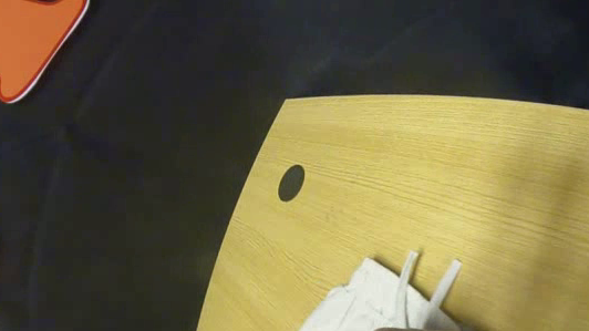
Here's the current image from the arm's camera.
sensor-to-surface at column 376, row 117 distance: 0.432 m
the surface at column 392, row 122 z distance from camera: 0.405 m
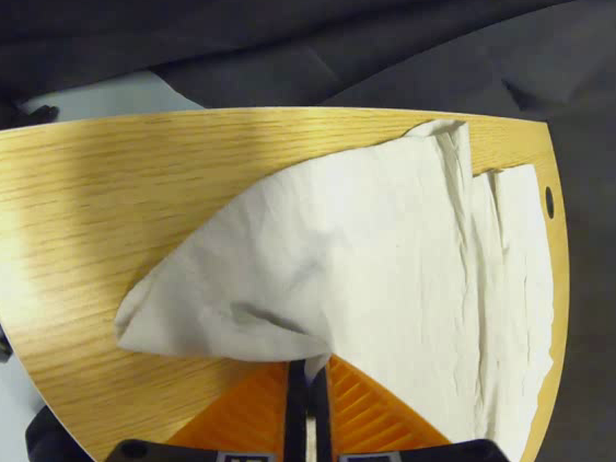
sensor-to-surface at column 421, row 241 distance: 0.192 m
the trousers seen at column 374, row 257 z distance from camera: 0.168 m
